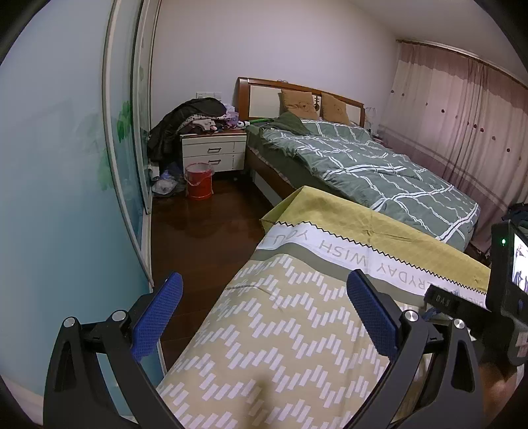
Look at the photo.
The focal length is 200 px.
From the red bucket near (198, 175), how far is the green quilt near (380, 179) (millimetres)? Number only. 1316
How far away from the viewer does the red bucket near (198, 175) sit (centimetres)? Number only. 156
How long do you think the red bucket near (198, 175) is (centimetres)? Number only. 33
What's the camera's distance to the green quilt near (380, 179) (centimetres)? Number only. 101
